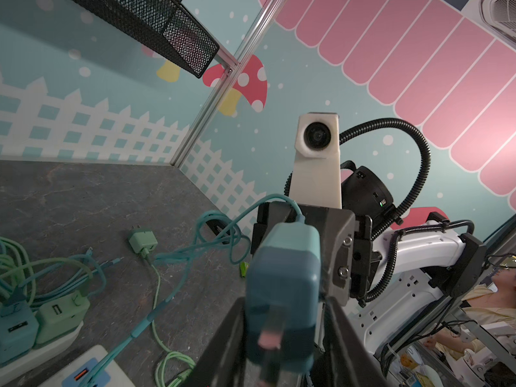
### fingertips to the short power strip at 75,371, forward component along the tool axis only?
Around 68 mm.

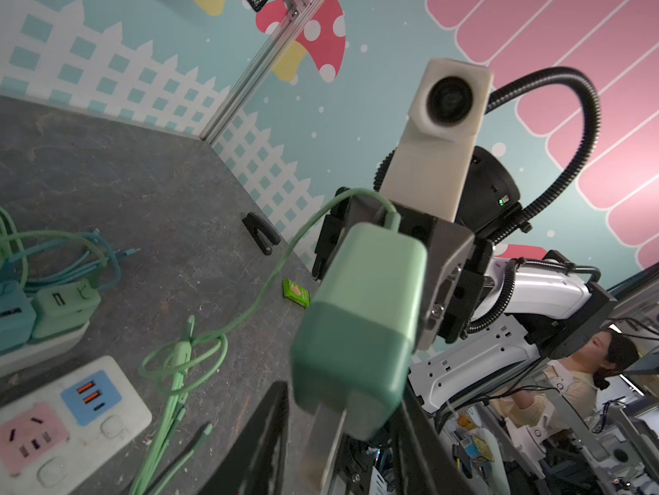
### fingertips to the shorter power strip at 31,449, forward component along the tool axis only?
Around 53 mm.

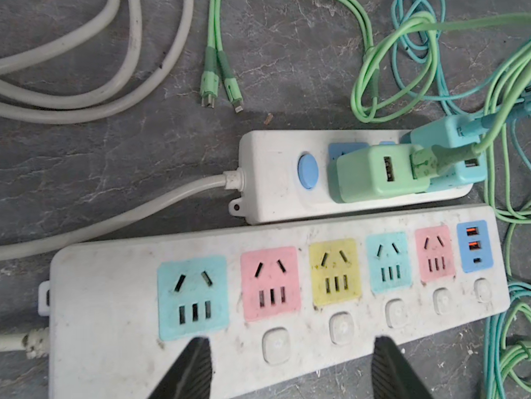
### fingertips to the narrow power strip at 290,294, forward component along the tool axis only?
Around 76 mm.

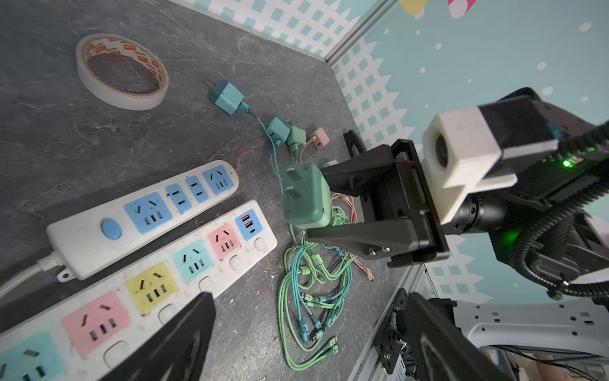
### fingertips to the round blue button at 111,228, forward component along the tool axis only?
Around 102 mm.

